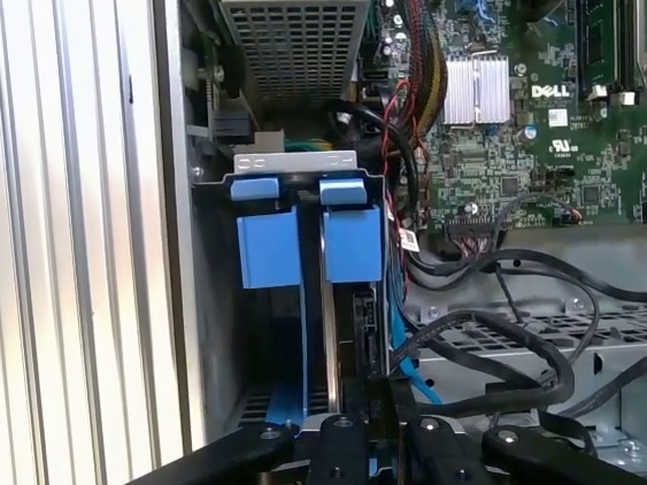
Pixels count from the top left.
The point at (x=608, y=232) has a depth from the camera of 13 in.
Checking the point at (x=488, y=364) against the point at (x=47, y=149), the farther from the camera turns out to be the point at (x=47, y=149).
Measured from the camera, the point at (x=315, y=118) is 12 in away.
